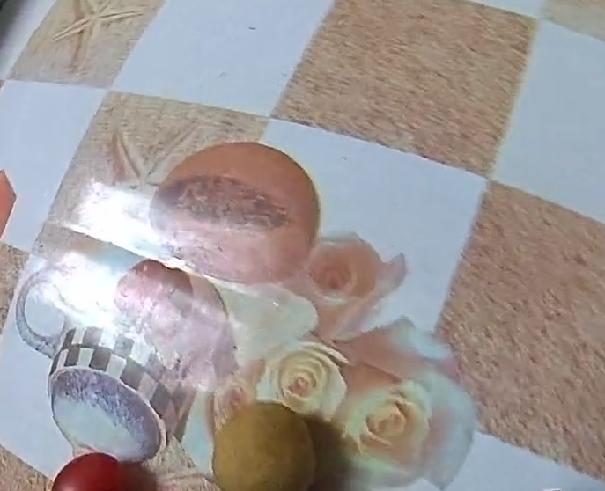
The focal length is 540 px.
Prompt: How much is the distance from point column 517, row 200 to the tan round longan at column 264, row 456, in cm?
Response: 9.3 cm.

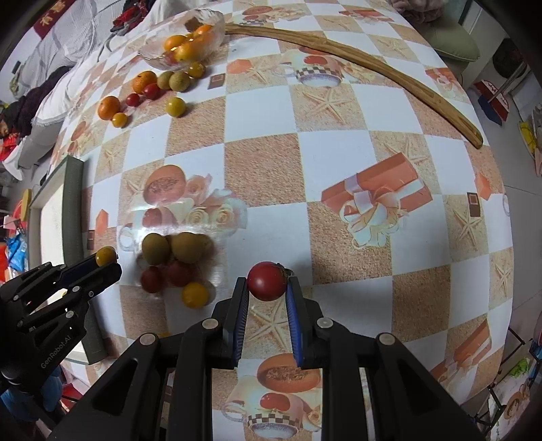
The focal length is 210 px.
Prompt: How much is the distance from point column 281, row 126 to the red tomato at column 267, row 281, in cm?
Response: 13.7 cm.

